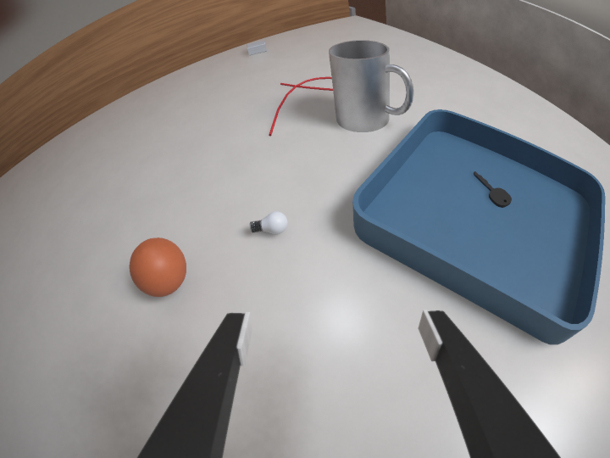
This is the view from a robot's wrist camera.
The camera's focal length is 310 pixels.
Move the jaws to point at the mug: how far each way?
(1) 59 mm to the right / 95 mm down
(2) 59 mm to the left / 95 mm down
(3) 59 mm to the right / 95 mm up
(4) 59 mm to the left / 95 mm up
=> 3
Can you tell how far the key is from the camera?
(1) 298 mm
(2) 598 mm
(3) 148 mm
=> 1
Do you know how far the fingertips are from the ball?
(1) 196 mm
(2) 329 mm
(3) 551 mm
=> 1
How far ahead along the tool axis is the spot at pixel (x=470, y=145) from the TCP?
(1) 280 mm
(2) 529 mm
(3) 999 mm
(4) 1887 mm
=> 1
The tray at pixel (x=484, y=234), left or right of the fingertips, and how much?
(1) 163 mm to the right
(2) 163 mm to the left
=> 1
